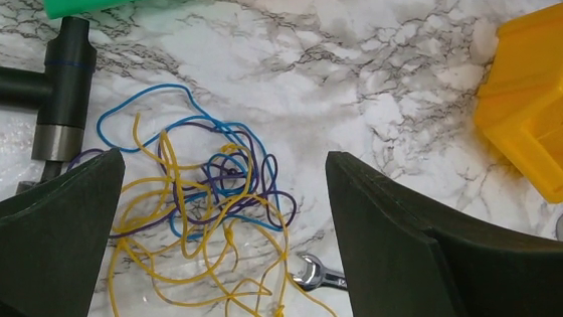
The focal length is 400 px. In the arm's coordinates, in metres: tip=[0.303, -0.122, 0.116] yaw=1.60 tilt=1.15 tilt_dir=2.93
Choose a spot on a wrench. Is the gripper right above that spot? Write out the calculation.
Wrench: pixel (315, 273)
Where the gripper would land: (156, 176)
Offset right in the picture ≈ 0.115 m
Offset up in the picture ≈ -0.064 m
Picture right, in the arm's axes = (cos(yaw), sin(yaw)) = (cos(1.60), sin(1.60)) = (-0.029, 1.000)
Picture up, in the arm's axes = (-sin(yaw), cos(yaw)) = (-1.000, -0.029)
Move = offset right · picture right + offset up · picture up = 0.115 · (-0.029, 1.000) + (-0.064) · (-1.000, -0.029) = (0.061, 0.117) m
Target = tip + move = (0.303, -0.122) + (0.061, 0.117) = (0.364, -0.005) m
Distance to move = √(0.061² + 0.117²) = 0.132 m
Lined up (within 0.02 m)? 0.132 ≥ 0.02, so no
